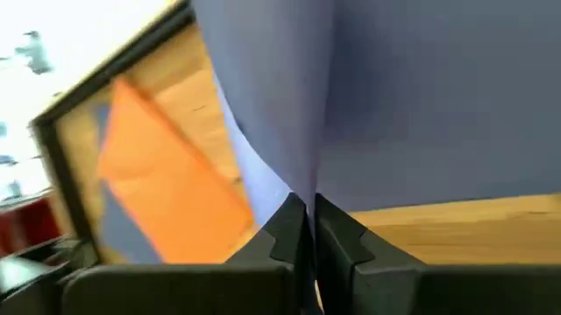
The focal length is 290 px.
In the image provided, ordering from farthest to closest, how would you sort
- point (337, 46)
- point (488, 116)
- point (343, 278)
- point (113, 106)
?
1. point (113, 106)
2. point (337, 46)
3. point (488, 116)
4. point (343, 278)

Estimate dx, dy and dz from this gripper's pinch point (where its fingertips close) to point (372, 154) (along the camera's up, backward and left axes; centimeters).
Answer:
(2.3, -15.6, -7.6)

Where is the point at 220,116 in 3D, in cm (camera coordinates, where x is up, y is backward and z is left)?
(5.3, -35.8, 7.5)

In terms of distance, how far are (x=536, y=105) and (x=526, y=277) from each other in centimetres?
22.7

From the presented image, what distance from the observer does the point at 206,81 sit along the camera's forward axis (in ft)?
1.17

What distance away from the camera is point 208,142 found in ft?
1.25

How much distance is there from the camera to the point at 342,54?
26.0cm

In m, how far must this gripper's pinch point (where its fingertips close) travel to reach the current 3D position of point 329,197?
0.20

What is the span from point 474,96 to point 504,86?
0.02 metres

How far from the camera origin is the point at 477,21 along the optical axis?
0.668 feet

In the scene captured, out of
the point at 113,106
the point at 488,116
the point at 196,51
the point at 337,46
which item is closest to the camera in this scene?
the point at 488,116

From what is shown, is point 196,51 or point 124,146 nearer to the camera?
point 196,51

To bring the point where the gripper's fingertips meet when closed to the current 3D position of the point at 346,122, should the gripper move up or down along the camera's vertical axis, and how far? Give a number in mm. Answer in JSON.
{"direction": "up", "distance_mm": 54}

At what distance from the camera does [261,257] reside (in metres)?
0.06

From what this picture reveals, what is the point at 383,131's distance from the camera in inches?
10.06

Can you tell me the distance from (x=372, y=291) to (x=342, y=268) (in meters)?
0.01

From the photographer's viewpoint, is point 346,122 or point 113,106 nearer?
point 346,122

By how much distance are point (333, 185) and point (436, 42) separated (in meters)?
0.15

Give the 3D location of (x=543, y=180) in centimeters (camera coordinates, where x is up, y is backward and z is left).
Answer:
(-1.6, -20.3, -19.0)

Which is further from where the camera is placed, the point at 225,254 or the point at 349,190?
the point at 225,254

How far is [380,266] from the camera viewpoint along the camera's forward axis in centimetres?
5.7

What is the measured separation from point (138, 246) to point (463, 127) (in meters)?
0.56

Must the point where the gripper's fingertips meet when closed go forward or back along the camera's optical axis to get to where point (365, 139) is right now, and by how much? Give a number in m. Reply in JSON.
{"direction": "forward", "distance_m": 0.157}

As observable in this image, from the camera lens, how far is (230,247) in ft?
1.32

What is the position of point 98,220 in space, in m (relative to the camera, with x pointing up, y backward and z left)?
(-0.136, -0.617, 0.397)

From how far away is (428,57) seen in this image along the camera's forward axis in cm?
22.5

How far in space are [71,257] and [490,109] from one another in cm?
84.1
